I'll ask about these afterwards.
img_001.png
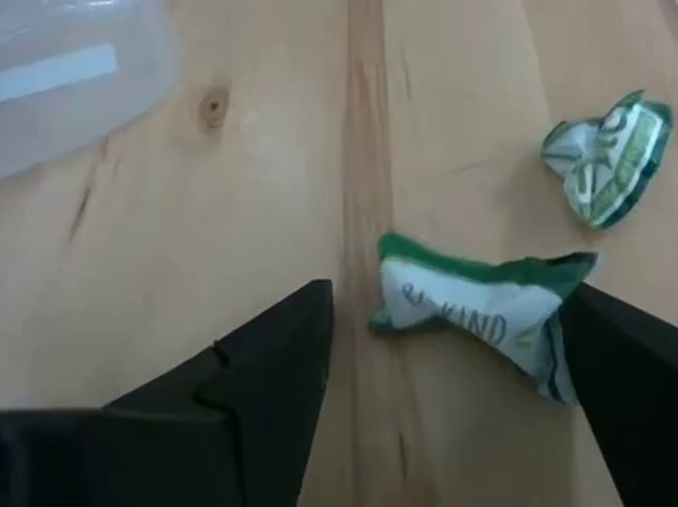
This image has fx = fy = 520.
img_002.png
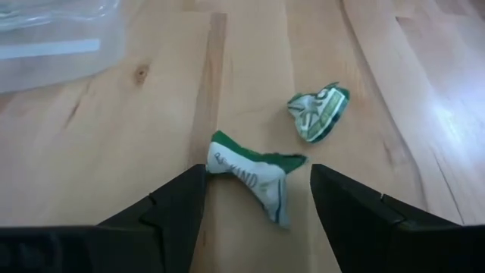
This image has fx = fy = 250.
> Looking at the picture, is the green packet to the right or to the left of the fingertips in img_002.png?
right
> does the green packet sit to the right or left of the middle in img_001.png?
right
